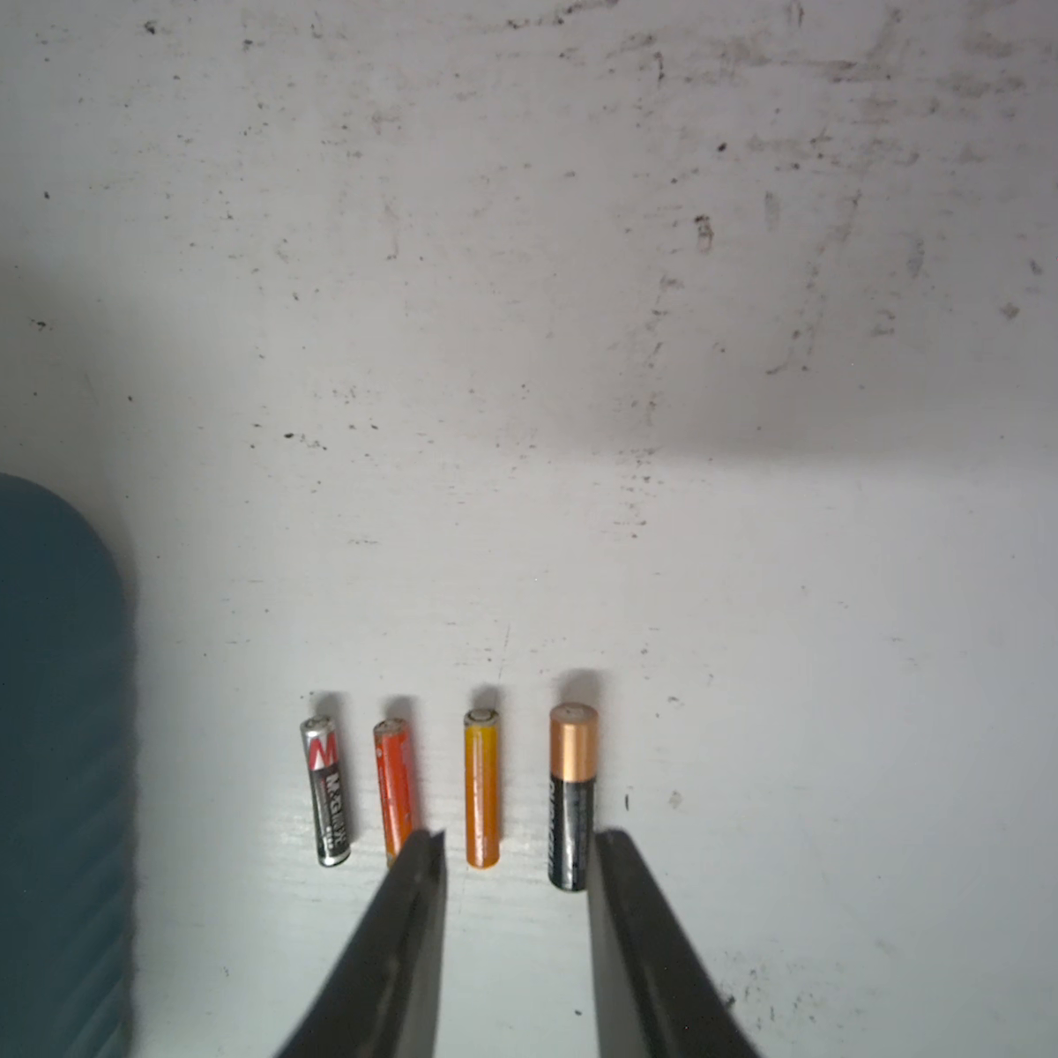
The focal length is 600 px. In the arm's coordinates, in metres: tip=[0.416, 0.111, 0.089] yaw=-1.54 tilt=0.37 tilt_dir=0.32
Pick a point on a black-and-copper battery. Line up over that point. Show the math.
Black-and-copper battery: at (575, 733)
Where the gripper would land: (535, 678)
Error right in the picture ≈ 0.012 m
Error up in the picture ≈ -0.010 m
Picture right, in the arm's axes = (cos(yaw), sin(yaw)) = (cos(-1.54), sin(-1.54)) = (0.031, -1.000)
Picture up, in the arm's axes = (-sin(yaw), cos(yaw)) = (1.000, 0.031)
Move = error right × picture right + error up × picture up = 0.012 × (0.031, -1.000) + (-0.010) × (1.000, 0.031) = (-0.010, -0.012) m
New position = tip + move = (0.416, 0.111) + (-0.010, -0.012) = (0.406, 0.099) m
Distance to move = √((-0.010)² + (-0.012)²) = 0.016 m
Lined up before the move (within 0.02 m)? 0.016 < 0.02, so yes
